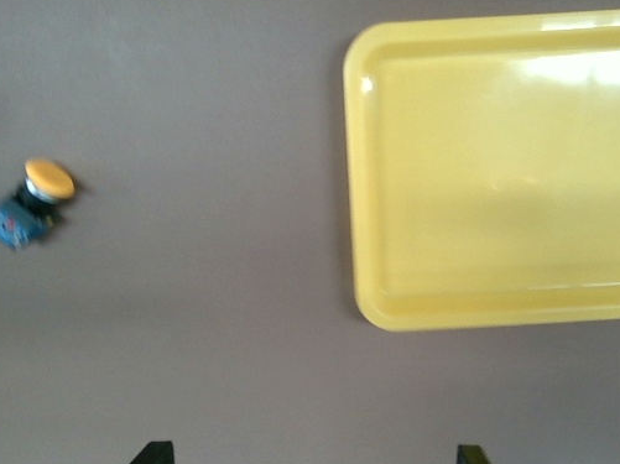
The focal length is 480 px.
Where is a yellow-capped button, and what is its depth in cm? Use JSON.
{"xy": [47, 176], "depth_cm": 41.5}
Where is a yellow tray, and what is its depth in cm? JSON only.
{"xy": [542, 160], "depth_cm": 43.4}
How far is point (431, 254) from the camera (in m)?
0.462
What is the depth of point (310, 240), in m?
0.458
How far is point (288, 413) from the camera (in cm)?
52.1
